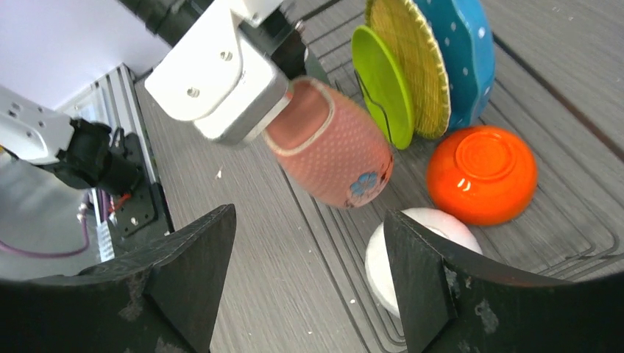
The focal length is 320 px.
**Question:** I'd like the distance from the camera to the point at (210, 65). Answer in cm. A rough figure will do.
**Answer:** Around 13cm

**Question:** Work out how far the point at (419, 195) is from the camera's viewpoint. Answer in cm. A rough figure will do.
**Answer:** Around 39cm

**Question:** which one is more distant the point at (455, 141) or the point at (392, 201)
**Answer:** The point at (392, 201)

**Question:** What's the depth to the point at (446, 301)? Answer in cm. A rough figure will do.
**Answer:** Around 8cm

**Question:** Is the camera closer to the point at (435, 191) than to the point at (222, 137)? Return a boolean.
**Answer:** False

